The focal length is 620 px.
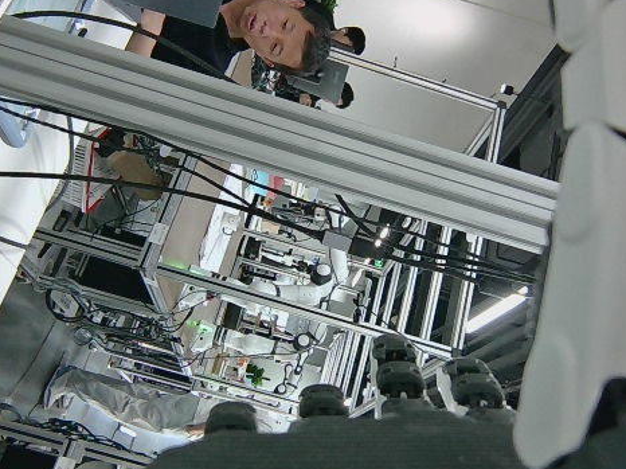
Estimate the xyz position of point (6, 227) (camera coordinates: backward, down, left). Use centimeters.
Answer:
(-107.2, -1.1, 51.4)

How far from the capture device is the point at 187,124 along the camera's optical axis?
1.705ft

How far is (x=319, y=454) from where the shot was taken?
0.139m

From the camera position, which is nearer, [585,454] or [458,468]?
[585,454]

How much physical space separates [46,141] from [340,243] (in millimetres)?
791

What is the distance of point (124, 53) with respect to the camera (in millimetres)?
537

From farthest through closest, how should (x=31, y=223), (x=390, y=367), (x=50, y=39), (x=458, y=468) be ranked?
(x=31, y=223) > (x=50, y=39) > (x=390, y=367) > (x=458, y=468)

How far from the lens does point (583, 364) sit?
0.114 meters

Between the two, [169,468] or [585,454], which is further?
[169,468]

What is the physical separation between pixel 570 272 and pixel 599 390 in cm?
2.4

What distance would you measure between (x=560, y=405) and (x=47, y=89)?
19.78 inches

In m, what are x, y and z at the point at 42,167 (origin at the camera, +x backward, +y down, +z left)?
(-1.151, -0.121, 0.487)

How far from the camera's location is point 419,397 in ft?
0.806

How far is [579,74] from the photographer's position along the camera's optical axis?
135 millimetres

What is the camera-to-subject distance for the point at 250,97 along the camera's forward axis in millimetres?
531

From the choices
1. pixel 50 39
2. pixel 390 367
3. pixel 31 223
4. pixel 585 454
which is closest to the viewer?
pixel 585 454

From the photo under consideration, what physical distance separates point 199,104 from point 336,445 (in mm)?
425

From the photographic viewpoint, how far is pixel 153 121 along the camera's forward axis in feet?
1.702

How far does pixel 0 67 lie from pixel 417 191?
353 millimetres

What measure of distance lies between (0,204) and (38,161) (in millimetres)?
119

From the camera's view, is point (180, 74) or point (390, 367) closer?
point (390, 367)

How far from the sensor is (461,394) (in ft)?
0.856

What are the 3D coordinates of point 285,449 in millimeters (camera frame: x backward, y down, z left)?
(-141, 49, 6)
